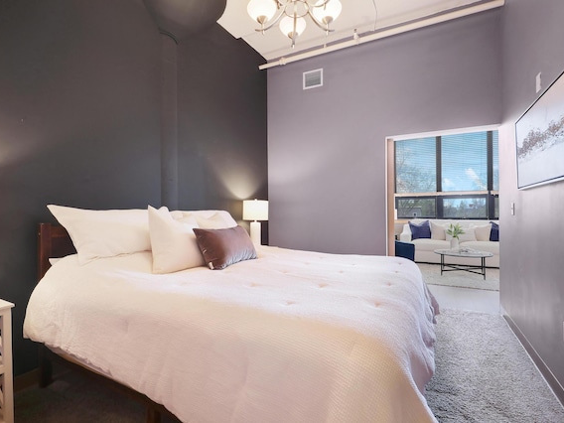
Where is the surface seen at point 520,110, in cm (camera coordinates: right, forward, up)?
(195, 249, 83)

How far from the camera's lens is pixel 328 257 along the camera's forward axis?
2.50 m

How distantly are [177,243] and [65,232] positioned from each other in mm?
731

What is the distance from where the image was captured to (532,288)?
2.21m

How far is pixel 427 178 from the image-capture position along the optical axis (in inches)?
267

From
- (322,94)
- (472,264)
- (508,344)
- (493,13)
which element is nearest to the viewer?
(508,344)

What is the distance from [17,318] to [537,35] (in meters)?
3.86

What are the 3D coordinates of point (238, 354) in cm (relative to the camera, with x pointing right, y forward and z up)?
(-15, 104, -50)

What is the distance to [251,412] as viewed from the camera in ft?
3.22

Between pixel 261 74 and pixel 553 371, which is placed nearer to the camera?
pixel 553 371

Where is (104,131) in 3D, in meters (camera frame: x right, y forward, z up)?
(-1.37, 2.33, 0.62)

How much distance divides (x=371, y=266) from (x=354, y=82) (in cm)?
270

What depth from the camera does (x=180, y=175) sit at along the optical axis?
3013 mm

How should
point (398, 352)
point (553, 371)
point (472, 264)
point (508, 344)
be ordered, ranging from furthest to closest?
point (472, 264) → point (508, 344) → point (553, 371) → point (398, 352)

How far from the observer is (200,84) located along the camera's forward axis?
10.7 feet

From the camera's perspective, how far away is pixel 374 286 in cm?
157

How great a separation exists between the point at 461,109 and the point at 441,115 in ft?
0.64

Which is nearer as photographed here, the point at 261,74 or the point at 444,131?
the point at 444,131

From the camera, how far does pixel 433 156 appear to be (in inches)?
264

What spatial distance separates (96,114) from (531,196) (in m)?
3.30

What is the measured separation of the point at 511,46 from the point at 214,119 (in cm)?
297

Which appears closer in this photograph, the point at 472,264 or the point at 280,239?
the point at 280,239

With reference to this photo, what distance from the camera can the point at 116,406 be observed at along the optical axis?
1625 millimetres
